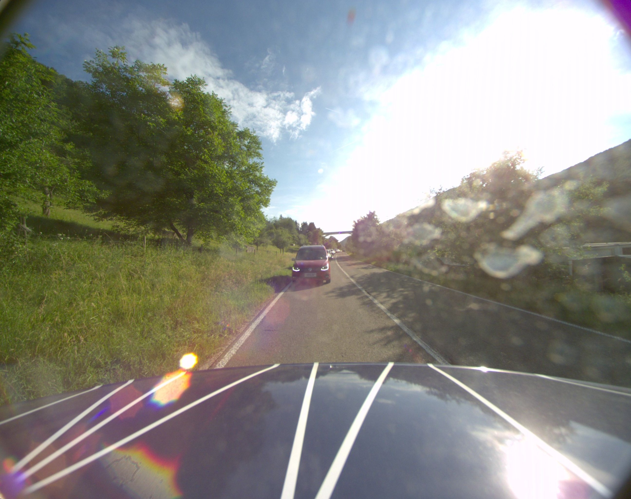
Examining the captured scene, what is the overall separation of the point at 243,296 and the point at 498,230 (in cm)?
919

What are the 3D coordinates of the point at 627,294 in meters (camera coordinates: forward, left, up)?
(6.00, -8.41, -1.15)

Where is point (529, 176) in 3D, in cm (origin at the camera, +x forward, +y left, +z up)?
(839, -805, 285)

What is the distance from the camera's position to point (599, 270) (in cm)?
655

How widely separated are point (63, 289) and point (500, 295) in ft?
34.7

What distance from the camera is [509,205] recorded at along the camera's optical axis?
8817 mm

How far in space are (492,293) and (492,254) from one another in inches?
63.9

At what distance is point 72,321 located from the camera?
395cm

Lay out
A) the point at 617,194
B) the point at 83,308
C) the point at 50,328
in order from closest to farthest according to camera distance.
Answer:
the point at 50,328 < the point at 83,308 < the point at 617,194

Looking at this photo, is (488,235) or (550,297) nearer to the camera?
(550,297)

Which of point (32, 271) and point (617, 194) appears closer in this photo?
point (32, 271)

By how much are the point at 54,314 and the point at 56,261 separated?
2.73 metres

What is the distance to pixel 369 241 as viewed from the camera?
3448cm

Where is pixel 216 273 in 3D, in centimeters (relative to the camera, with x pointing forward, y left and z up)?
(936, 423, -89)

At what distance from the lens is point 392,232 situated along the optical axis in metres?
27.3

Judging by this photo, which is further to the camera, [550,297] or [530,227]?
[530,227]

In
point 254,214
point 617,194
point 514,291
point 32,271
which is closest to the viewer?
point 32,271

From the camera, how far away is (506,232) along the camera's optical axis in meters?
7.52

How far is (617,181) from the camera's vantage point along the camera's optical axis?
996 inches

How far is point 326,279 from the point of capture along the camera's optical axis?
10.1 m

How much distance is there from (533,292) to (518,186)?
14.1 ft

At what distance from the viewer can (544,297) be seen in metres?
5.27

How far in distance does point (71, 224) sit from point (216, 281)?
14.8 meters
